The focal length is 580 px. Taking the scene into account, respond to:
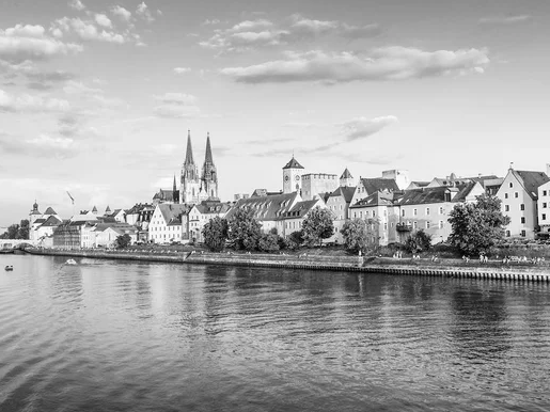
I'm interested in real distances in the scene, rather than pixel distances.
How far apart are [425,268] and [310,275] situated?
15.2m

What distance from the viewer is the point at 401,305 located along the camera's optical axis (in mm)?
47501

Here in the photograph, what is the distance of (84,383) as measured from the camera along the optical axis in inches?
1055

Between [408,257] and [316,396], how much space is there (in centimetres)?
5720

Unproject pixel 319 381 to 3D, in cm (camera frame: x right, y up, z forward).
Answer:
(205, -801, 2649)

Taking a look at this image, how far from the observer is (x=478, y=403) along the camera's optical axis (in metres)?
23.2

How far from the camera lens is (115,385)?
2636 centimetres

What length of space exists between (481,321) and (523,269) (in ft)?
86.8

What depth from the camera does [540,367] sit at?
27.8 meters

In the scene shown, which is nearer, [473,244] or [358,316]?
[358,316]

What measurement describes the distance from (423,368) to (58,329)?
82.8 ft

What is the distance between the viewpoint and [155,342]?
3539cm

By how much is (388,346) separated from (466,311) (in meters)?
13.9

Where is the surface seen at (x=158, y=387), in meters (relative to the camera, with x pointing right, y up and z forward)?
(-5.21, -8.16, 26.04)

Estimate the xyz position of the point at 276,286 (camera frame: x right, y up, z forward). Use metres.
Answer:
(0.12, -9.00, 64.78)

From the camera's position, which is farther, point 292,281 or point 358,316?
point 292,281

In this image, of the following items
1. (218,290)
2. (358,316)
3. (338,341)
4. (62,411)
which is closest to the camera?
(62,411)

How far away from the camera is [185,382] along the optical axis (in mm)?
26869

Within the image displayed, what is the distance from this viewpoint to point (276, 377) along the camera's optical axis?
27.3 meters

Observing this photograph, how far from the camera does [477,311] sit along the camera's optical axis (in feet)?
143

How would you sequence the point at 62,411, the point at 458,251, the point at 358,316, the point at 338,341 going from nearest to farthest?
the point at 62,411
the point at 338,341
the point at 358,316
the point at 458,251

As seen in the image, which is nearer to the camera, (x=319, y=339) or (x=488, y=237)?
(x=319, y=339)

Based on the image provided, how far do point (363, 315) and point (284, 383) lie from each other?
17.9 m
